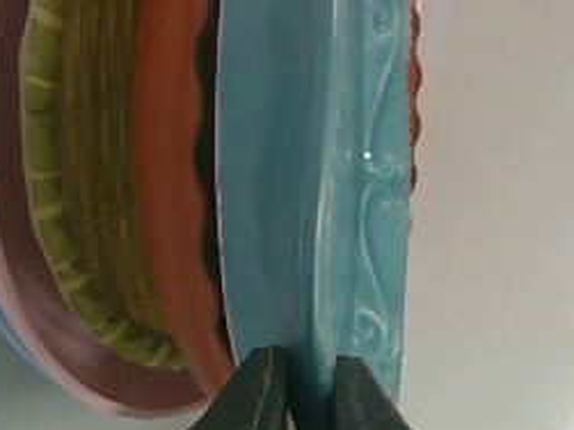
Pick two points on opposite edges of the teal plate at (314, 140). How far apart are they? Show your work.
Real size ≈ 3.1 cm
Edge pixels: (218, 75), (405, 75)
Size in pixels = 405 − 218 = 187 px
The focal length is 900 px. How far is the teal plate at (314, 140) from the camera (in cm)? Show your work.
Distance = focal length × real size / size in pixels = 900 × 3.1 / 187 = 14.9 cm
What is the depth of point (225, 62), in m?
0.15
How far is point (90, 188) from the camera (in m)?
0.19
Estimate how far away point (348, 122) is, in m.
0.14
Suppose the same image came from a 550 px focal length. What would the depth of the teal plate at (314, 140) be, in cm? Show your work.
Distance = focal length × real size / size in pixels = 550 × 3.1 / 187 = 9.1 cm
